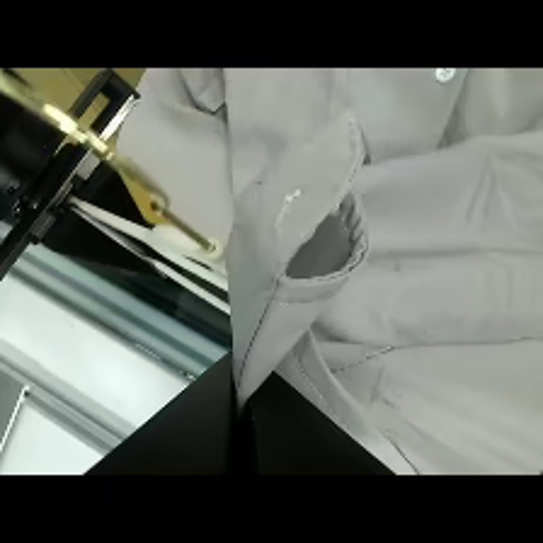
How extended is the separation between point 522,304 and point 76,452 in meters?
0.431

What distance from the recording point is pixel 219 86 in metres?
0.460

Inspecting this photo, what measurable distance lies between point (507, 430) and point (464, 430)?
0.031 meters

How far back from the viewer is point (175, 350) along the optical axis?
1.713ft

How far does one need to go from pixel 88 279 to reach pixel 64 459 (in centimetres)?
18.6

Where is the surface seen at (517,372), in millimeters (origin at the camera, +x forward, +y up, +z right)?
(428, -54, 217)

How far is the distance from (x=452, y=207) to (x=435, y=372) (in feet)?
0.425

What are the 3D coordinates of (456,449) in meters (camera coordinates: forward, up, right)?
(0.433, -0.115, 0.173)

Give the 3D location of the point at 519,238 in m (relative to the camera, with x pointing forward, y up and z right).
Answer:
(0.412, 0.046, 0.210)

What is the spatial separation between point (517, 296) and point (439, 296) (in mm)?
55

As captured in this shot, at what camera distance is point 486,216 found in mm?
415

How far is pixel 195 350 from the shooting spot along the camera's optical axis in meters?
0.515

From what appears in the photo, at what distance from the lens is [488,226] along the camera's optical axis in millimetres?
416

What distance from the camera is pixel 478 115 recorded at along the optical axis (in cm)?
39.8

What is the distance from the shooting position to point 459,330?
0.430m

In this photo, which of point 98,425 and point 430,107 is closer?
point 430,107

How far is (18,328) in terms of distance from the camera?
0.579 meters

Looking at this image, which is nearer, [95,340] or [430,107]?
[430,107]

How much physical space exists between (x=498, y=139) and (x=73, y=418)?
452 millimetres

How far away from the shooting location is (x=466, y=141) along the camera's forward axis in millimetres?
404
